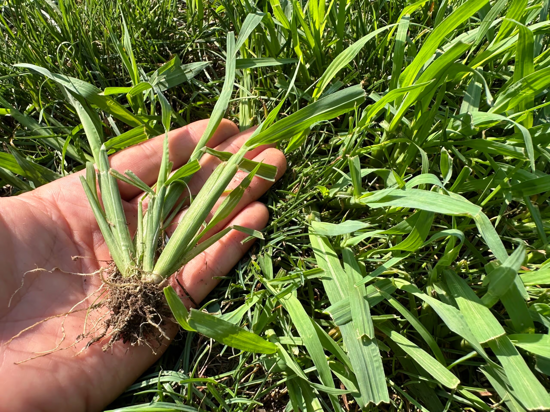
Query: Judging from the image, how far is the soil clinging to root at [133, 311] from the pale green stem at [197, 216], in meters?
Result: Around 0.052 m, point to point.
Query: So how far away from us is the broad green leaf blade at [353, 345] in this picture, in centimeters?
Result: Depth: 17.9 cm.
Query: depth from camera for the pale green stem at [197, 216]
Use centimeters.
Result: The pale green stem at [197, 216] sits about 20.7 cm away.
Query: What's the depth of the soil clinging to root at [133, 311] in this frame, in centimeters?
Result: That's 20.5 cm.
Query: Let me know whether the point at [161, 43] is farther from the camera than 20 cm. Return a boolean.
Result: True
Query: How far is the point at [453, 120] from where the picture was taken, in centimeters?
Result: Its depth is about 21.1 cm.
